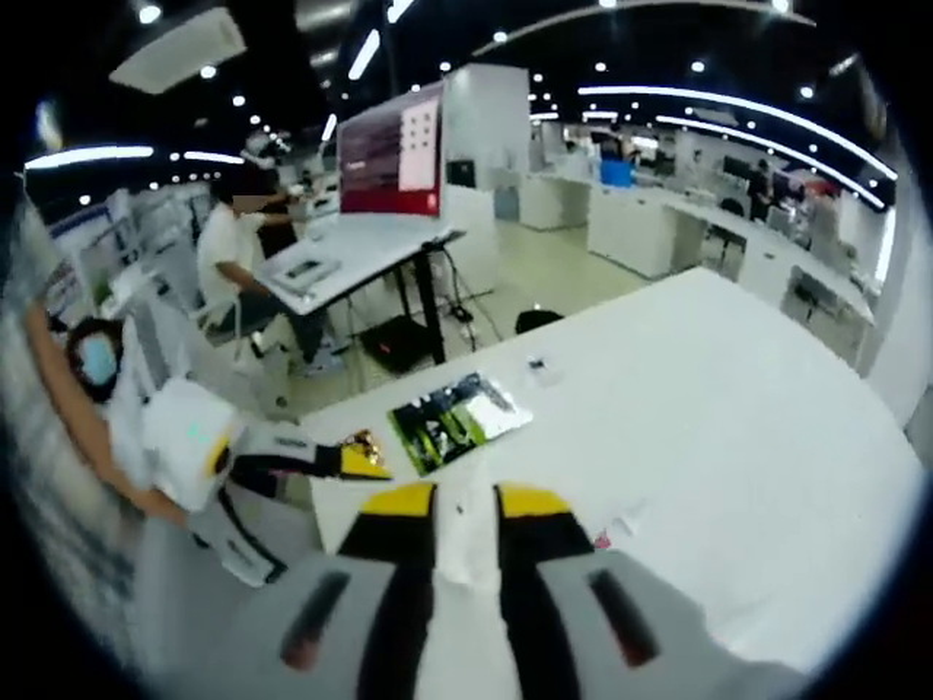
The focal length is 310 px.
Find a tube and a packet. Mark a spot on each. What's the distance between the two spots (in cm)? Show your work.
Tube: at (464, 537), depth ≈ 26.0 cm
Packet: at (459, 413), depth ≈ 39.1 cm
Gap across the image ≈ 10.2 cm
Depth gap = 39.1 − 26.0 = 13.1 cm
Distance = √(gap across the image² + depth gap²) = √(10.2² + 13.1²) = 16.6 cm
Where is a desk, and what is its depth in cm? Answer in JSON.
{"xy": [328, 270], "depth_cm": 36.7}
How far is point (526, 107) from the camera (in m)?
3.431
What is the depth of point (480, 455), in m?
0.340
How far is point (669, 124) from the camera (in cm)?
324.3
